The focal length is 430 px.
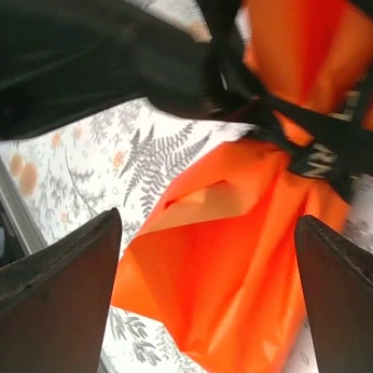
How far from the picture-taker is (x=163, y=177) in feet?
1.177

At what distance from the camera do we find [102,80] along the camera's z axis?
0.497ft

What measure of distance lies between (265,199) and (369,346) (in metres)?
0.143

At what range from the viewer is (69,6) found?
129 mm

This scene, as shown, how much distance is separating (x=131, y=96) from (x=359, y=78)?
0.108m

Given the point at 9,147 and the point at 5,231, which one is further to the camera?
the point at 9,147

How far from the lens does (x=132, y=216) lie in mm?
379

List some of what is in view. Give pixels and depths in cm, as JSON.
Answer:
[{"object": "ribbon knot", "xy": [317, 154], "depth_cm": 20.4}]

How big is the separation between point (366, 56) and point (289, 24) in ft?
0.125

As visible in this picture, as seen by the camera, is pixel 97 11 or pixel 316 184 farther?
pixel 316 184

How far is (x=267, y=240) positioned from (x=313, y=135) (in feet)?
0.195

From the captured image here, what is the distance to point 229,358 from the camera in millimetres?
237

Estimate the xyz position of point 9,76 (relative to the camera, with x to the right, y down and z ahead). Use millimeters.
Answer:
(-60, -38, 146)

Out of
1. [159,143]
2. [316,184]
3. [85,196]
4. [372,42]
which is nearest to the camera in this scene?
[372,42]

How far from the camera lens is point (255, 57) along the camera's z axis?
0.204 m

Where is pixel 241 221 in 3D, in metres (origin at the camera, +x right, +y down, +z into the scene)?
(0.029, 0.018, 0.223)

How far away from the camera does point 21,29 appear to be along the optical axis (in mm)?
133

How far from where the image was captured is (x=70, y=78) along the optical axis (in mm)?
150
